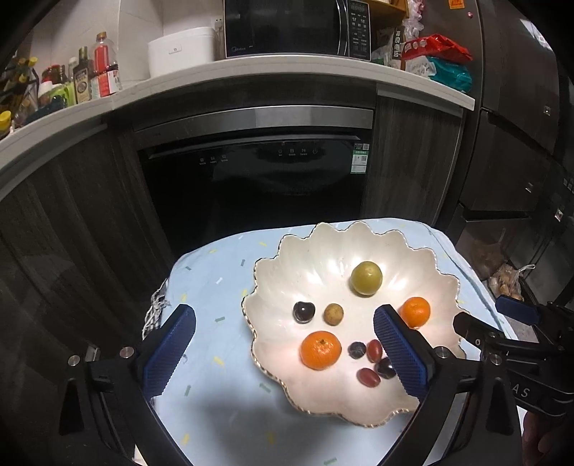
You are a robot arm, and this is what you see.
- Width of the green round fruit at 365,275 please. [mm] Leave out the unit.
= 46
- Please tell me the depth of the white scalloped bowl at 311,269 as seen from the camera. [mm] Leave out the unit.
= 322
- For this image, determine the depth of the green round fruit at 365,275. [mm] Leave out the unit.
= 282
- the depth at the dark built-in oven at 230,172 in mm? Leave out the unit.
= 503
